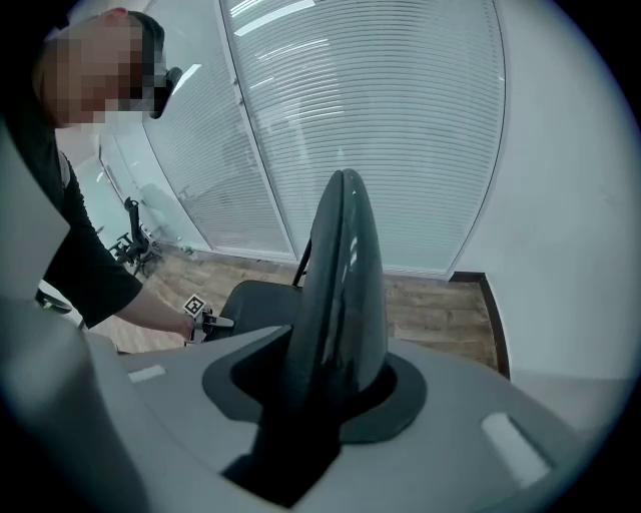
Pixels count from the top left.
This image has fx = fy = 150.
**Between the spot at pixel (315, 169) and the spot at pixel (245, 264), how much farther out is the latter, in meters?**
0.655 m

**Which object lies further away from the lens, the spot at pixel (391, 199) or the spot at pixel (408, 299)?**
the spot at pixel (408, 299)

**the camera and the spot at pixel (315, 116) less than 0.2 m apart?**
no

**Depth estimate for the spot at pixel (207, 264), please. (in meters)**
1.441 m

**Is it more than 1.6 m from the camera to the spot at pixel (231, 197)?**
no

